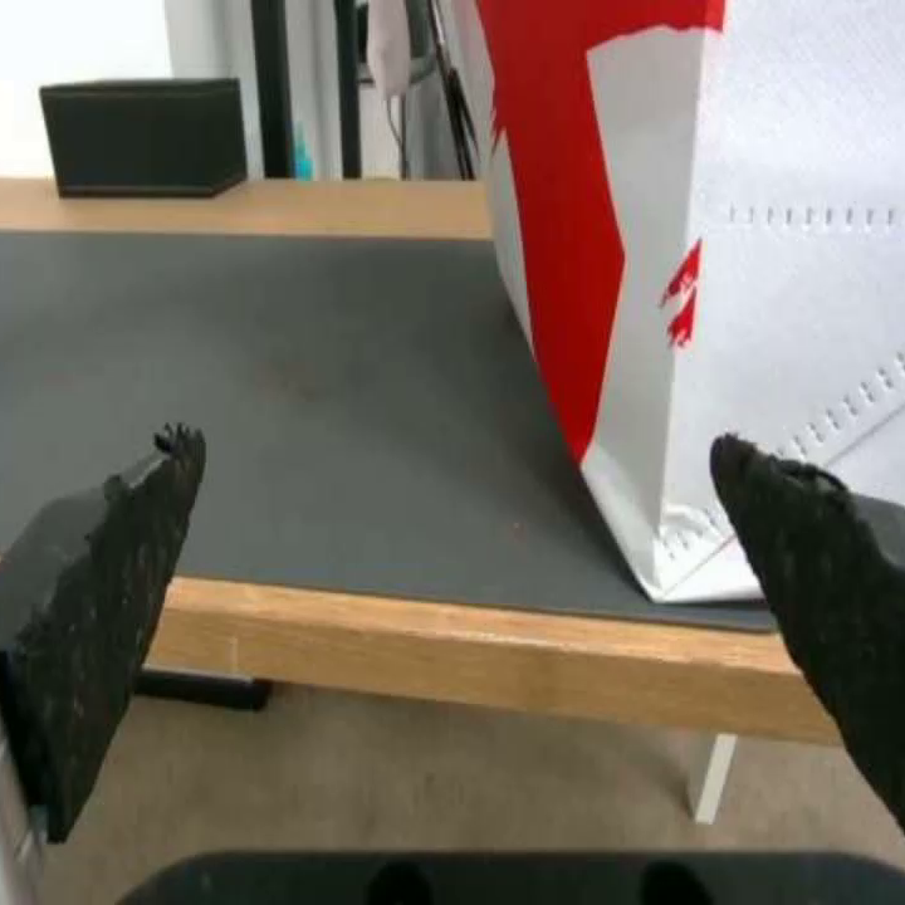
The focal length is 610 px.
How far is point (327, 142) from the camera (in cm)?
146.4
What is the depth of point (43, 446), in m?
0.307
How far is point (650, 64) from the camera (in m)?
0.173
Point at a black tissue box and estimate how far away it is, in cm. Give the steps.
Pixel: (142, 136)
Opposite edges: (48, 142), (244, 136)
Size in pixels = sqrt((244 - 48)^2 + (142 - 136)^2) = 196 px
Actual size: about 23.2 cm
Distance = focal length * actual size / size in pixels = 610 * 23.2 / 196 = 72.2 cm
